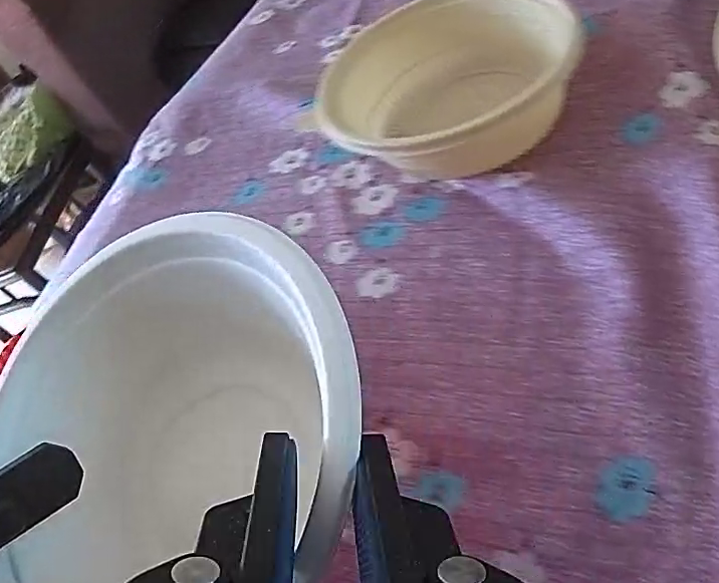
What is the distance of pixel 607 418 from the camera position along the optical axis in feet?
0.679

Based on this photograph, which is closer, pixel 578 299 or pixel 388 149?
pixel 578 299

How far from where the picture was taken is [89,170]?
144.1 cm

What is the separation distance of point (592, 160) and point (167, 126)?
0.345 metres

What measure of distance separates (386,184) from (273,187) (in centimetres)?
8.3

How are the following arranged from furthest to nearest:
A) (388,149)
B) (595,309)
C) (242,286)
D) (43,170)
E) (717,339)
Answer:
(43,170)
(388,149)
(595,309)
(717,339)
(242,286)

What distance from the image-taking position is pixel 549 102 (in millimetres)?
267

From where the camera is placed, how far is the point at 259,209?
0.375 m

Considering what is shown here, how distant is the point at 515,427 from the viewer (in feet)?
0.724

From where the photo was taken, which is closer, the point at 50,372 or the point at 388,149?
the point at 50,372

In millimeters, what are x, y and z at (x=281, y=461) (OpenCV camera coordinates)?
(-14, 31, 108)

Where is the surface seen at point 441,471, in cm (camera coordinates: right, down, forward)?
(3.1, 6.8, 22.5)

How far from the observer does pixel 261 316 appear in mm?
165

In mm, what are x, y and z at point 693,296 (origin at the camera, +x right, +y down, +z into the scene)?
(130, 2, 215)

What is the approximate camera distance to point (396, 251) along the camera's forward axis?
303 millimetres

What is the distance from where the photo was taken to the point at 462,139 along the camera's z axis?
26.0 cm

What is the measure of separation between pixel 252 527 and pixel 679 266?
204 mm

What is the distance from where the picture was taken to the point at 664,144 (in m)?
0.255

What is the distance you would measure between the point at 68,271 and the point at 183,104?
17.2 cm

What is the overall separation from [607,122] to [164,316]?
0.234m

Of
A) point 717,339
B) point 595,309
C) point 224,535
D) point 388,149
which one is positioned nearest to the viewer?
point 224,535

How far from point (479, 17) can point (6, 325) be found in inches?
61.41

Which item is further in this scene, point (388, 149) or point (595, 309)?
point (388, 149)
